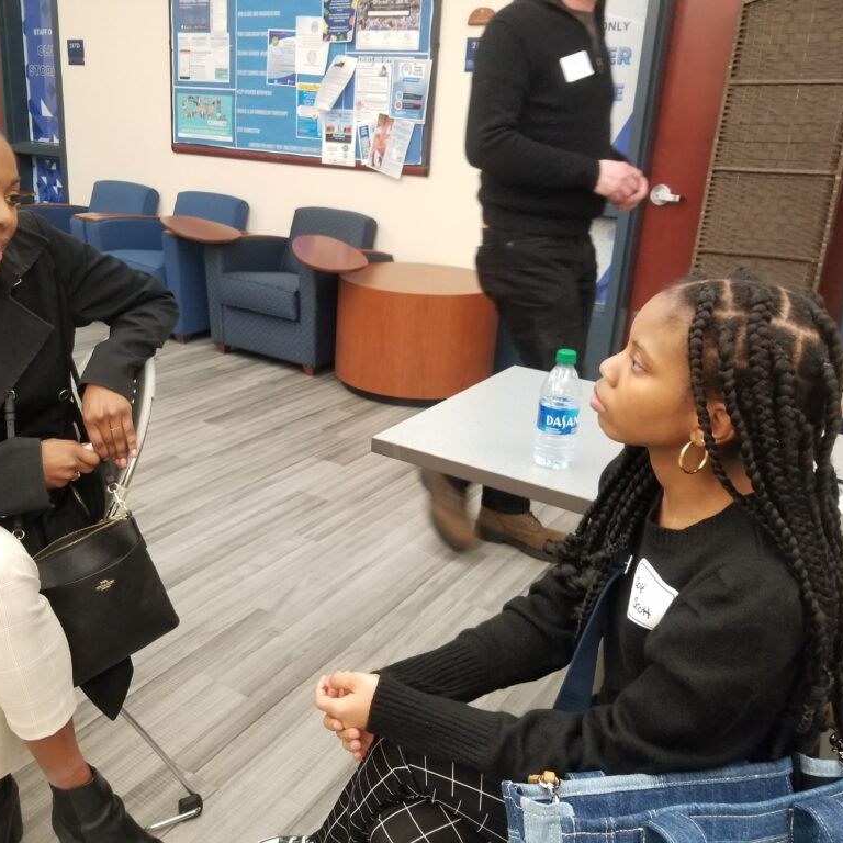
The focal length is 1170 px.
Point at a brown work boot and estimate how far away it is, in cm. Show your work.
Pixel: (519, 532)
Endpoints: (478, 518), (555, 547)
Span in pixels = √((555 − 478)² + (547 − 518)²) = 82 px
Real span ≈ 21.0 cm
Distance = focal length × real span ÷ span in pixels = 1170 × 21.0 ÷ 82 = 299.6 cm
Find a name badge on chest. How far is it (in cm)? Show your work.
Pixel: (649, 597)
Endpoints: (648, 628), (649, 562)
Span in pixels = √((649 − 648)² + (628 − 562)²) = 66 px
Real span ≈ 8.1 cm
Distance = focal length × real span ÷ span in pixels = 1170 × 8.1 ÷ 66 = 143.6 cm
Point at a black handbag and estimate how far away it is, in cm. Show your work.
Pixel: (101, 583)
Endpoints: (13, 392), (121, 696)
Span in pixels = √((121 − 13)² + (696 − 392)²) = 323 px
Real span ≈ 48.5 cm
Distance = focal length × real span ÷ span in pixels = 1170 × 48.5 ÷ 323 = 175.7 cm
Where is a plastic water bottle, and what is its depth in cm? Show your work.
Pixel: (558, 413)
Endpoints: (550, 468), (568, 348)
Span in pixels = √((568 − 550)² + (468 − 348)²) = 121 px
Real span ≈ 19.5 cm
Distance = focal length × real span ÷ span in pixels = 1170 × 19.5 ÷ 121 = 188.6 cm
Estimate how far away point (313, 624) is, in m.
2.63
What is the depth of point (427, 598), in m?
2.76
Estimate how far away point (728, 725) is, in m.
1.32
